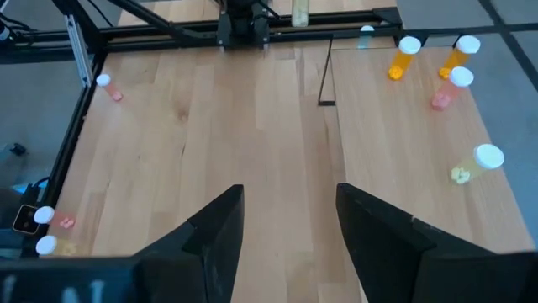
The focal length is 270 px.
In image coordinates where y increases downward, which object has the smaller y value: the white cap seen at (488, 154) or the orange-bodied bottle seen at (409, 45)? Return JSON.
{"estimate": "the orange-bodied bottle"}
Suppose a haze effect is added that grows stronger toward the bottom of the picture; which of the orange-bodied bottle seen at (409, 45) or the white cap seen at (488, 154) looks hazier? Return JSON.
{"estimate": "the white cap"}
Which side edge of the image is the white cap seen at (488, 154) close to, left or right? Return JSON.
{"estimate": "right"}
